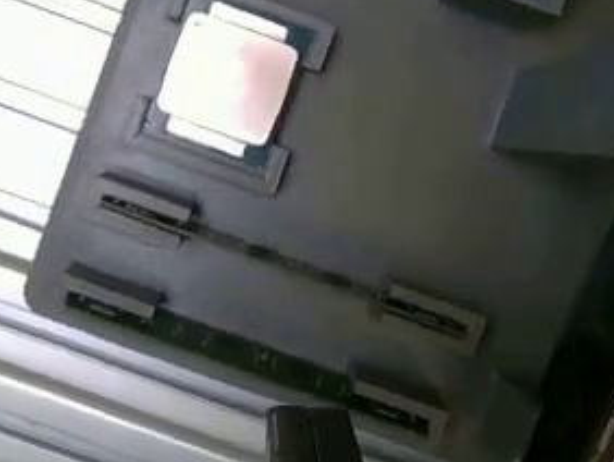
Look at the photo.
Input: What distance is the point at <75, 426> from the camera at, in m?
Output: 0.331 m
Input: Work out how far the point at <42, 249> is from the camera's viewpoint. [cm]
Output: 31.4 cm
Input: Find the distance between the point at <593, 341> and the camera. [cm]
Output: 28.2 cm
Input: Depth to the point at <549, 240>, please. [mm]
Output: 324 mm
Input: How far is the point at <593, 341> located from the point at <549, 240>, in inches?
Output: 2.1 in
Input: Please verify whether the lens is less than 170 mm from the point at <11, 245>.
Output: No
